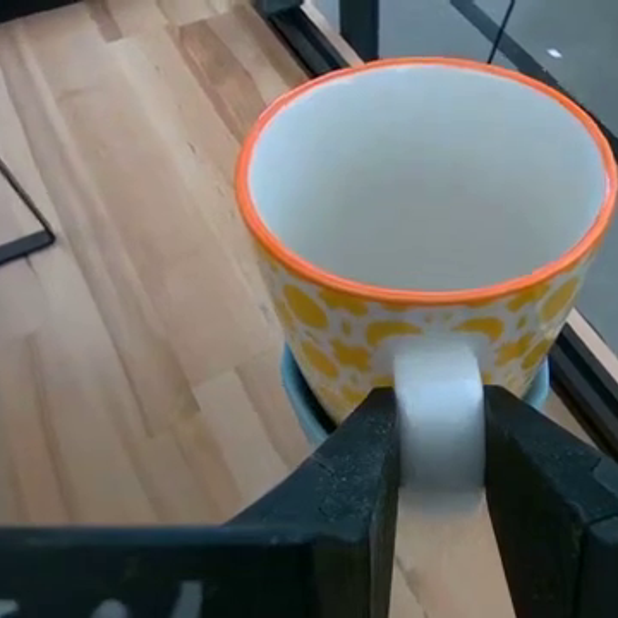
**Advance the TCP 5cm along its approach direction: would it remain short of the yellow patterned mug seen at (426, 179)?**
Yes.

**I'd like to know the vertical offset, gripper frame, from my fingers' line to the yellow patterned mug. Report lengths in centimeters.**
Aligning the fingers with the yellow patterned mug, as seen in the wrist camera, takes a vertical move of 3cm up.

**Give me the depth of the handle seen at (435, 363). Report lengths in centimeters.**
In camera coordinates, the handle seen at (435, 363) has a depth of 11cm.

